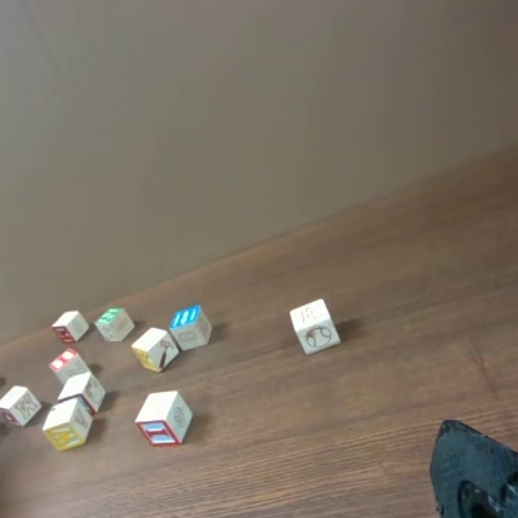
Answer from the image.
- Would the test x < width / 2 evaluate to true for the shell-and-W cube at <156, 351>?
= yes
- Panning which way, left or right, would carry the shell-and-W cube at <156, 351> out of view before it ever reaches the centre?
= right
